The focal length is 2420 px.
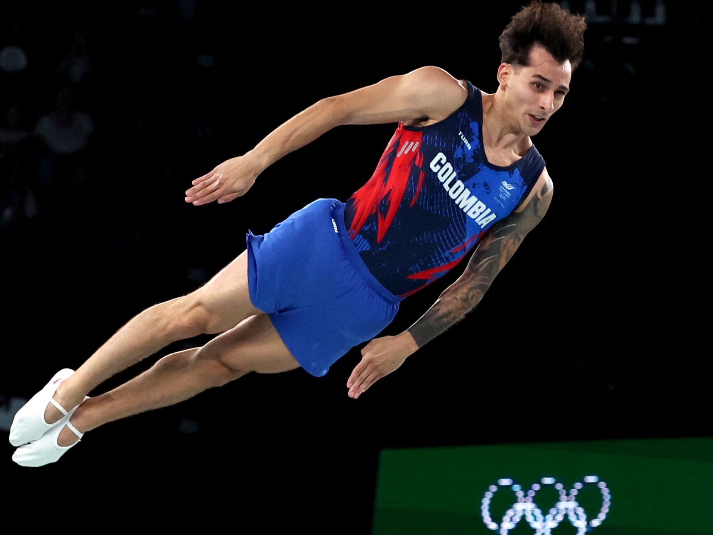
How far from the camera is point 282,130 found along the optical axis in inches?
267

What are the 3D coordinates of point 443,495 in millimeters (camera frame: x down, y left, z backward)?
(976, -373, -10333)

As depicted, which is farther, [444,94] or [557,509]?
[557,509]

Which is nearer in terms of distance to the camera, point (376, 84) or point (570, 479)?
point (376, 84)

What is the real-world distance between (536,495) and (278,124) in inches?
81.4

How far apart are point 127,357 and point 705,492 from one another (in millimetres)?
4520

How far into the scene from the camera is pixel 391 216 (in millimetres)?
7182

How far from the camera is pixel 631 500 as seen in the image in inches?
421

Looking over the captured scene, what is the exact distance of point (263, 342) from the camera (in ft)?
24.1

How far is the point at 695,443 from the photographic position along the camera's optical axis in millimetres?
10788

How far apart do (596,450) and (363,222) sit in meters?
3.66

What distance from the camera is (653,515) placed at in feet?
35.2

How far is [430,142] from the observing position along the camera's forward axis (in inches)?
279

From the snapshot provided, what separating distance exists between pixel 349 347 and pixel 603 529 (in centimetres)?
342

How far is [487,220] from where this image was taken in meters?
7.26

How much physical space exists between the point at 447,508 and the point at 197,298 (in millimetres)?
3646

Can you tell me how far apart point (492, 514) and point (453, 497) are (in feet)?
0.74

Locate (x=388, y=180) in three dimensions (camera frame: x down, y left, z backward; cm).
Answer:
(-26, -10, -720)

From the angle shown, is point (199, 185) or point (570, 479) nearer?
point (199, 185)

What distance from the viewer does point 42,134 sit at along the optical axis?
375 inches

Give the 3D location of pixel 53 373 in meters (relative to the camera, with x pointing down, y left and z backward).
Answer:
(0.43, 1.22, -9.69)
